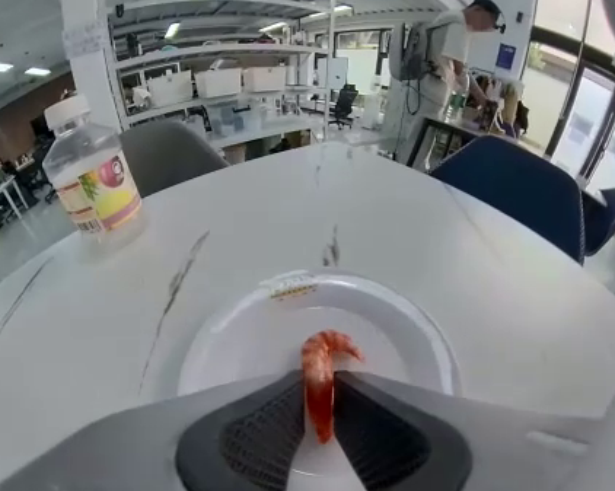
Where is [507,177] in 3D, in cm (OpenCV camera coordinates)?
(45.6, -16.9, 38.9)

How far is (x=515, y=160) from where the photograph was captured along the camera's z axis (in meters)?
0.382

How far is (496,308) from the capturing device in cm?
13.7

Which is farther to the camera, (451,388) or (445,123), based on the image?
(445,123)

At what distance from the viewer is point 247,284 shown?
0.524 feet

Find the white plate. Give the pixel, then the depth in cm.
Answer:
(400, 334), 12.3 cm

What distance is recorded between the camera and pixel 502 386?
92 millimetres

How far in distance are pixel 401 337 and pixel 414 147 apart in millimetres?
1519

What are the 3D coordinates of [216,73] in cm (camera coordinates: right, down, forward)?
(-70.7, -133.3, 142.6)

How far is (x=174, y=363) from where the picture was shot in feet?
0.370

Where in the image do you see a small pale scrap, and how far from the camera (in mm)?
(293, 287), 145 mm

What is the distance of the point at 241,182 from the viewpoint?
0.289m

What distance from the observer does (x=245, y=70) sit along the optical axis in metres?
1.576

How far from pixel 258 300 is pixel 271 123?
2.531m

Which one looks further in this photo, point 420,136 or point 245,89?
point 245,89

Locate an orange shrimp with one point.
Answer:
[321,383]

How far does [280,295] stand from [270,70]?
6.960ft

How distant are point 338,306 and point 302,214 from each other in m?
0.116

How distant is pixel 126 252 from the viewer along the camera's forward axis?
18.8 cm

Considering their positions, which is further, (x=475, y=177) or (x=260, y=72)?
(x=260, y=72)
